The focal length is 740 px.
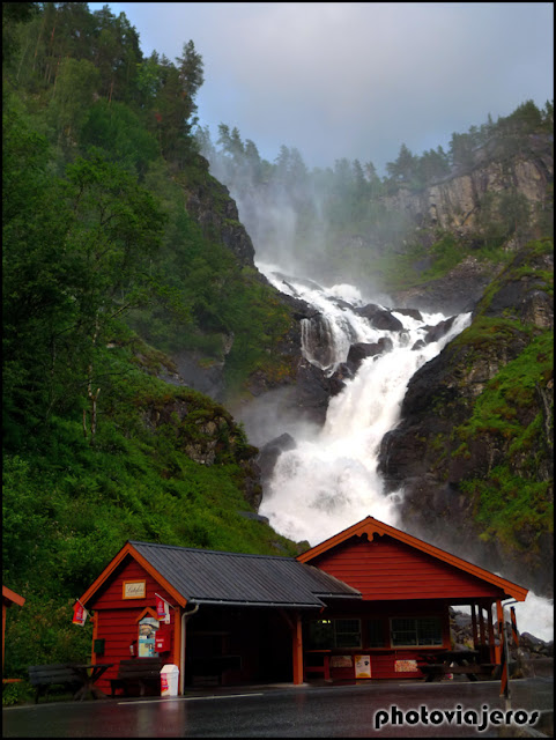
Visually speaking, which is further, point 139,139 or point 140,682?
point 139,139

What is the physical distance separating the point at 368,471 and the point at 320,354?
889 inches

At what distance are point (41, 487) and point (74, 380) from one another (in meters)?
4.96

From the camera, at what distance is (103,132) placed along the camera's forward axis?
2648 inches

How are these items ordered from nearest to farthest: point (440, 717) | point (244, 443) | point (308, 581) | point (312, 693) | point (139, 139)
point (440, 717) → point (312, 693) → point (308, 581) → point (244, 443) → point (139, 139)

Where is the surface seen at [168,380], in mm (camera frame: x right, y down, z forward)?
(-7919, 792, 53188)

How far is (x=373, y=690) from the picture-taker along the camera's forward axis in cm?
1922

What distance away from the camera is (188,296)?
66250 mm

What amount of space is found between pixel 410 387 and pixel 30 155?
4078cm

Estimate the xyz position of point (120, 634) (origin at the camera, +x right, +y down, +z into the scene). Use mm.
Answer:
(-4463, 7498, 20938)

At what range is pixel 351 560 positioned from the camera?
25453 millimetres

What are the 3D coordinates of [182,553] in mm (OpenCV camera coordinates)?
(-2900, 5539, 22297)

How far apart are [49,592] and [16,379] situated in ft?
25.1

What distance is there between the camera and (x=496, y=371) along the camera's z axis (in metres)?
60.7

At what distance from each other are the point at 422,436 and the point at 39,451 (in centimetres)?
3470

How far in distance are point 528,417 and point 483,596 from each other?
1239 inches

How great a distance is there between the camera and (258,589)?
21.5 meters

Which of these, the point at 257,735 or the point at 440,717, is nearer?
the point at 257,735

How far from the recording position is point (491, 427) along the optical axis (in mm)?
53906

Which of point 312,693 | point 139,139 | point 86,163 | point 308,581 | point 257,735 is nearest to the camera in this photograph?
point 257,735

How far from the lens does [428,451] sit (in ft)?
186

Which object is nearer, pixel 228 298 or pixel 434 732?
pixel 434 732

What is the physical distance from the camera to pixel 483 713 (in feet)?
41.2
